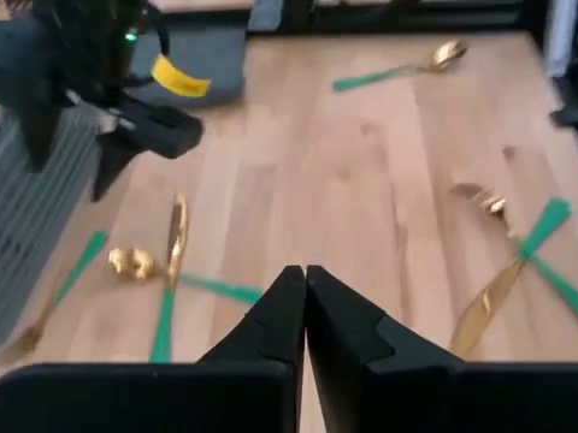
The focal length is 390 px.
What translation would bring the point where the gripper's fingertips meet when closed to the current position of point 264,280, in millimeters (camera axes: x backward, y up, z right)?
(-300, -48, -30)

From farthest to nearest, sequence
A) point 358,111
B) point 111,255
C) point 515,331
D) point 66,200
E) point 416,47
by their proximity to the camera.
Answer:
point 416,47 > point 358,111 > point 66,200 > point 111,255 > point 515,331

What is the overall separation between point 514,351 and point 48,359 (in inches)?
17.43

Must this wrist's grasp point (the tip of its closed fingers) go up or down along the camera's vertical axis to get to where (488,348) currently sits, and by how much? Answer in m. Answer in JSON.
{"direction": "down", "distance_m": 0.100}

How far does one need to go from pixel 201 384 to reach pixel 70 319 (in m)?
0.429

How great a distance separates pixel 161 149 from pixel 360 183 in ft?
0.916

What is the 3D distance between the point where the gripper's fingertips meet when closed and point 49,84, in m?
0.255

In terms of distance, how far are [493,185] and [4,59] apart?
1.606ft

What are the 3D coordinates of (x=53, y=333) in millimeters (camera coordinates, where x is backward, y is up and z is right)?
(-383, -121, -242)

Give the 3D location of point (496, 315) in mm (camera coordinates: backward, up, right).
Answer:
(-380, -95, 198)

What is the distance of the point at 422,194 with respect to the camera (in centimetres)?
46.7

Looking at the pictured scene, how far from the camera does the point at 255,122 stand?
549mm

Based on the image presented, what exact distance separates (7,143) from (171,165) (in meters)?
0.188

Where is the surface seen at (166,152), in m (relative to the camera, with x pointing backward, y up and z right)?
(-0.260, 0.044, -0.083)

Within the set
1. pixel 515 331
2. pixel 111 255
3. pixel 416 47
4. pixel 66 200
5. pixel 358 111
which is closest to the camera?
pixel 515 331

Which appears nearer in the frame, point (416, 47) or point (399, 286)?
point (399, 286)

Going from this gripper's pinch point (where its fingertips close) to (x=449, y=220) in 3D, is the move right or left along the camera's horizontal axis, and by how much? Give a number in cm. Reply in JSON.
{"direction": "right", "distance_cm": 17.5}

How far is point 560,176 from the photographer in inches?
18.71

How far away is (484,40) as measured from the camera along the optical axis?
0.634m

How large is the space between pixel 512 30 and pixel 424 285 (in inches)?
19.36

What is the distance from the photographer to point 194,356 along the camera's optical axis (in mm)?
367

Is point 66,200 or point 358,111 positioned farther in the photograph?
point 358,111

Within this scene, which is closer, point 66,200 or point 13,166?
point 13,166

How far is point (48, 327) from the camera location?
15.22 inches

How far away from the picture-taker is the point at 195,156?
1.690 ft

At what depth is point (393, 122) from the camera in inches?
21.15

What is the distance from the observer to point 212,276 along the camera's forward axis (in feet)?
1.362
